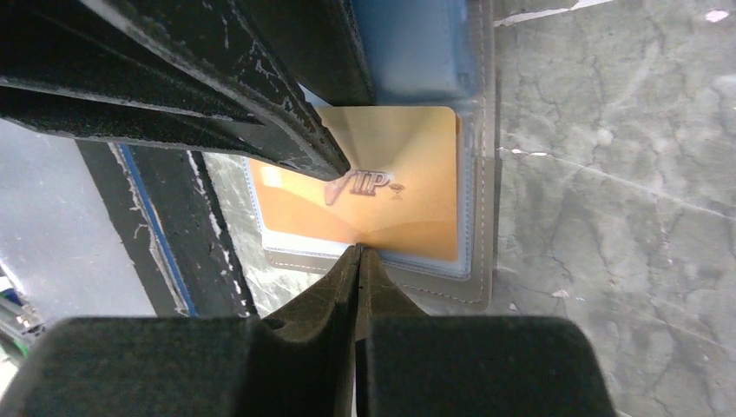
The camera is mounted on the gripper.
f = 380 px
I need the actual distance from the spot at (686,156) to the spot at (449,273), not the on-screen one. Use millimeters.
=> About 76 mm, straight-line.
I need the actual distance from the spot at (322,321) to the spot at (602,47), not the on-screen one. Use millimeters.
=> About 92 mm, straight-line.
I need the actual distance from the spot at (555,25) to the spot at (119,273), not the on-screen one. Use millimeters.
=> About 338 mm, straight-line.
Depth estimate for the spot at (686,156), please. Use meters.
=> About 0.091 m from the camera.
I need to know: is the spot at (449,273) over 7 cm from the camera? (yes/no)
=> yes
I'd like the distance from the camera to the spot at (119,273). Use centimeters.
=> The depth is 29.9 cm.
